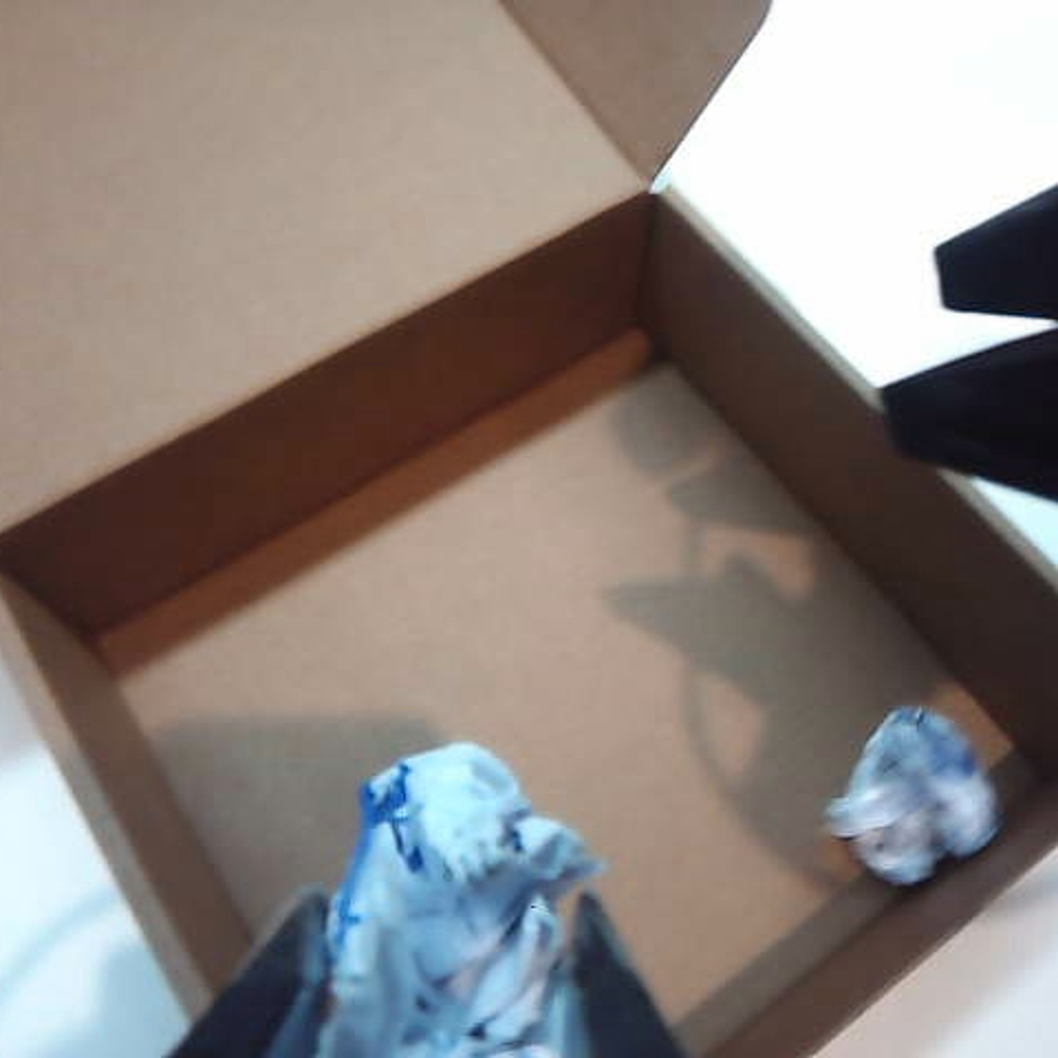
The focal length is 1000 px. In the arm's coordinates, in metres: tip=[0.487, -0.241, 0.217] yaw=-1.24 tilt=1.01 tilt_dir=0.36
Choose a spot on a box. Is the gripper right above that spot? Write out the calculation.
Box: pixel (358, 430)
Going straight down, the gripper lands at: (525, 1024)
Gap right in the picture ≈ -0.051 m
Gap up in the picture ≈ 0.147 m
Picture right, in the arm's axes = (cos(yaw), sin(yaw)) = (cos(-1.24), sin(-1.24)) = (0.325, -0.946)
Picture up, in the arm's axes = (-sin(yaw), cos(yaw)) = (0.946, 0.325)
Move = gap right * picture right + gap up * picture up = -0.051 * (0.325, -0.946) + 0.147 * (0.946, 0.325) = (0.122, 0.096) m
Target = tip + move = (0.487, -0.241) + (0.122, 0.096) = (0.609, -0.145) m
Length of the move = sqrt(0.122^2 + 0.096^2) = 0.155 m
Lined up (within 0.02 m)? 0.155 >= 0.02, so no
